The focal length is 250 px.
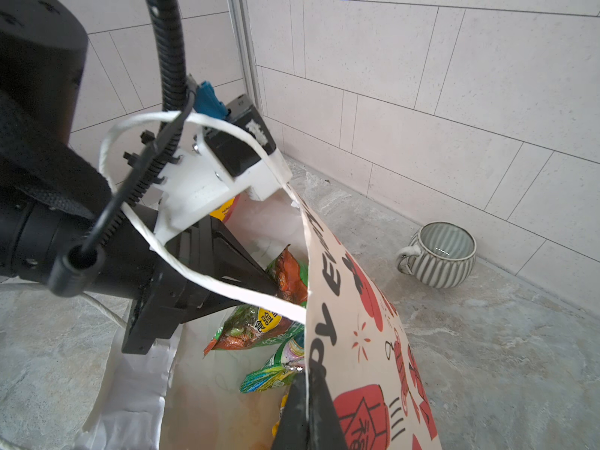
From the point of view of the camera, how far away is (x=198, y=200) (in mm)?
155

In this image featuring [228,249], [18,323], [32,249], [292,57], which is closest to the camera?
[32,249]

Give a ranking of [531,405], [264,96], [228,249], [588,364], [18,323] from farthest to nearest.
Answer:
[264,96], [18,323], [588,364], [531,405], [228,249]

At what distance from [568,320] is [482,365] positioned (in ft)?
0.565

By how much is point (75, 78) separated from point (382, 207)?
0.543 meters

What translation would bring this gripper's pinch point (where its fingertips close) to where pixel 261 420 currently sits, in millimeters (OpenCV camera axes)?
(-49, 175, 217)

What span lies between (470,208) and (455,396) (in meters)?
0.303

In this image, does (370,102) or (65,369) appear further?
(370,102)

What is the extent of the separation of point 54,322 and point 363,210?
23.65 inches

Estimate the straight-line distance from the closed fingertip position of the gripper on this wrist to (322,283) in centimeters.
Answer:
3.6

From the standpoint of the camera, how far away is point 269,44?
2.102 ft

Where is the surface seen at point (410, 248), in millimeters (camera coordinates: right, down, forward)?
(179, 37, 398)

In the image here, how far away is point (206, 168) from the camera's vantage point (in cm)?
15.2

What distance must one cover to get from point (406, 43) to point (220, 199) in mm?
432

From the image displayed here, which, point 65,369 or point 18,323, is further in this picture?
point 18,323

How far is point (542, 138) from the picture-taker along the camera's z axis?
34.8 cm

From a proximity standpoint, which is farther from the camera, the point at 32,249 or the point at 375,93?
the point at 375,93

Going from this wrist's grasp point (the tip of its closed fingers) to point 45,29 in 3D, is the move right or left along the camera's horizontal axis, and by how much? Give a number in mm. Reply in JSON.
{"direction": "left", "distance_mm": 104}

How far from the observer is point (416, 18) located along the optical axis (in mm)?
396

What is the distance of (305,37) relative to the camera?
0.555 m

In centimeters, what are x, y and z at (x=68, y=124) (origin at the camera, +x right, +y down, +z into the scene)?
(-11.6, -4.7, 13.5)

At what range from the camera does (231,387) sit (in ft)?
1.104

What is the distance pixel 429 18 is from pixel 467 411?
51.1 centimetres

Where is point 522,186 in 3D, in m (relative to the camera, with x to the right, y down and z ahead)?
(0.350, -0.055, 0.389)

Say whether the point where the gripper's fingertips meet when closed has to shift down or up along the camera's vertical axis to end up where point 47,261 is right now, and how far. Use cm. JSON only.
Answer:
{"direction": "up", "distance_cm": 3.8}

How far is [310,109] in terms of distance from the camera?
64.1 centimetres

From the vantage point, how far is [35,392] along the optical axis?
1.152 feet
